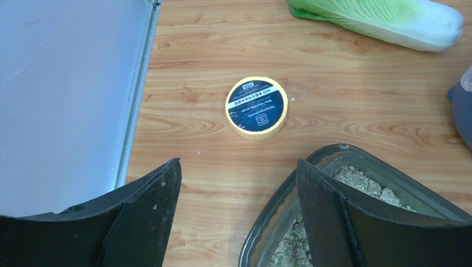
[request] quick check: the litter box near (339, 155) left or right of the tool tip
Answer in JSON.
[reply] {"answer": "right"}
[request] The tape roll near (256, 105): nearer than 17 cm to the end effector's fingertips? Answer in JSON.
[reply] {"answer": false}
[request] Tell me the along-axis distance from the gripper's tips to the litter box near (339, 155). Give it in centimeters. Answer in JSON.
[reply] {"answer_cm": 10.1}
